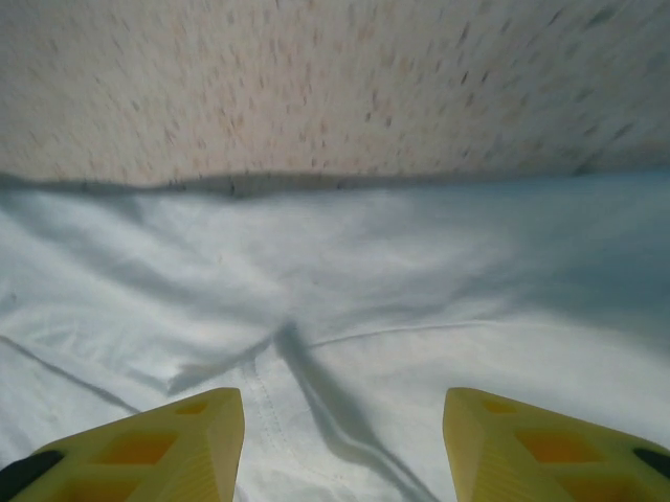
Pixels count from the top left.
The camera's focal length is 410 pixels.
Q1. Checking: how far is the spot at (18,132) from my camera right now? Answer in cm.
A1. The distance from the camera to the spot at (18,132) comes out to 26.3 cm.

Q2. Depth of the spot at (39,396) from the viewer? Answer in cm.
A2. Looking through the camera, the spot at (39,396) is about 28.2 cm away.

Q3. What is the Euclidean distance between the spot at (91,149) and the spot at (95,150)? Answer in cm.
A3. The vector from the spot at (91,149) to the spot at (95,150) has a length of 0.4 cm.

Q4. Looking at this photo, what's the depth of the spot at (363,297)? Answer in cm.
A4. The depth at the spot at (363,297) is 16.2 cm.

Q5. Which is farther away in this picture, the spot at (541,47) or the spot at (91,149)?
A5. Out of the spot at (541,47) and the spot at (91,149), the one further from the camera is the spot at (91,149).

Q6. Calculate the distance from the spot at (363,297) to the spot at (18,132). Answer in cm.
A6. Going straight from the spot at (363,297) to the spot at (18,132) covers 25.8 cm.

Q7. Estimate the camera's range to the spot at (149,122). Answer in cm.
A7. The depth of the spot at (149,122) is 20.7 cm.

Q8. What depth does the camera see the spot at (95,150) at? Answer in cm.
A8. Looking through the camera, the spot at (95,150) is about 22.9 cm away.

